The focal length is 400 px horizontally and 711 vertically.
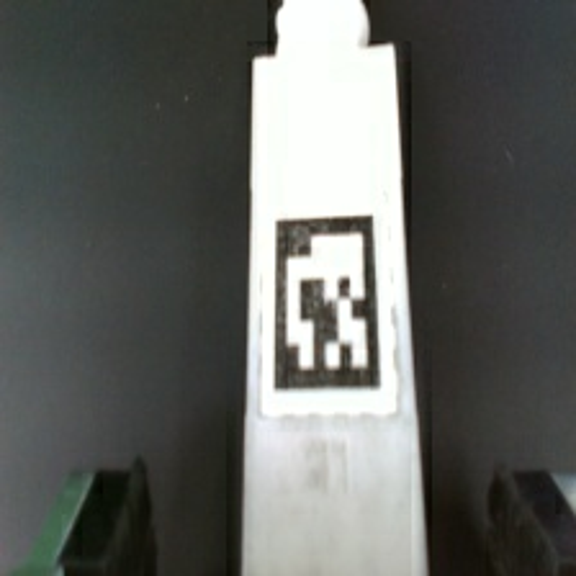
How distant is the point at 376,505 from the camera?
0.237 feet

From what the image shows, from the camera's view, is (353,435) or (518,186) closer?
(353,435)

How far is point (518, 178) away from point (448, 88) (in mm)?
24

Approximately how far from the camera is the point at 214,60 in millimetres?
131

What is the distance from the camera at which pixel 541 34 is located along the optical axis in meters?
0.123

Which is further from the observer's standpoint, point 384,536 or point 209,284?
point 209,284

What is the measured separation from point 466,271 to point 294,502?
6.4cm

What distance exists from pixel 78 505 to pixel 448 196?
99 mm

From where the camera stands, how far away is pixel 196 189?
12.2 centimetres

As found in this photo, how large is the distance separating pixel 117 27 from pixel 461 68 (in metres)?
0.111

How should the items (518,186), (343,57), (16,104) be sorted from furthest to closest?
(16,104)
(518,186)
(343,57)

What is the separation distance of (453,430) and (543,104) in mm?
62

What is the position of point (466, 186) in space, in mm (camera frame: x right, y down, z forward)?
(49, -15, 115)

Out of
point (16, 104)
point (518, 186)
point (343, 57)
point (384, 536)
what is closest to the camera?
point (384, 536)

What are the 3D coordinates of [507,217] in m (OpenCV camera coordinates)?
(0.059, -0.010, 0.112)

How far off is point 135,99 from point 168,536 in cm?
7.7

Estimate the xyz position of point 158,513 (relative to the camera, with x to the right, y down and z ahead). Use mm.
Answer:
(-34, 33, 103)

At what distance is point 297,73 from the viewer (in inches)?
3.65

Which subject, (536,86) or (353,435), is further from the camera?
(536,86)

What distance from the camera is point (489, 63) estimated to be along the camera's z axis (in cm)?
12.2

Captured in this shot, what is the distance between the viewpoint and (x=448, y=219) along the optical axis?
11.3 cm

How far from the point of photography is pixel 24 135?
131mm

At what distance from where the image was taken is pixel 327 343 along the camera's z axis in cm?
7.9
